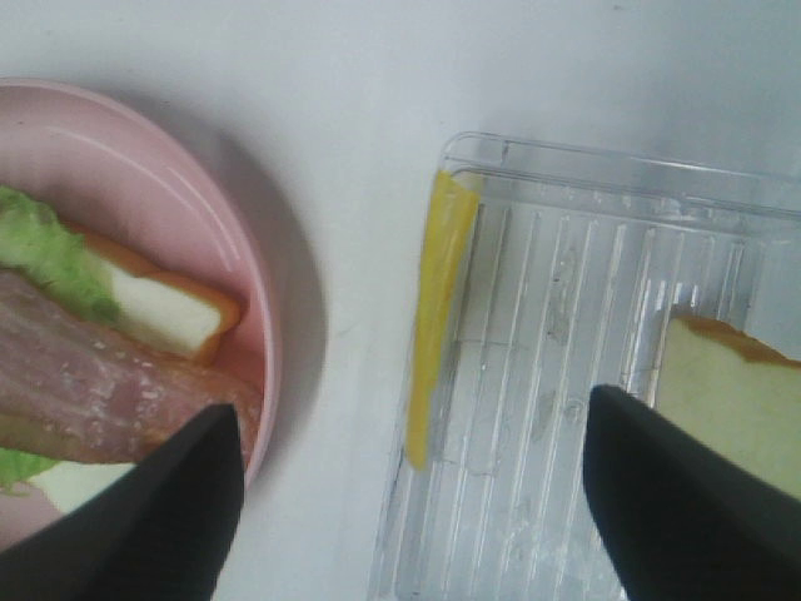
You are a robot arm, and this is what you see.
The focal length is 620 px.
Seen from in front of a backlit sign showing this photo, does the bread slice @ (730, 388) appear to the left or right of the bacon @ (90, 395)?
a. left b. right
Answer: b
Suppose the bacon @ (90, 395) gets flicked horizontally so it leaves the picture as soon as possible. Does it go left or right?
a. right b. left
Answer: b
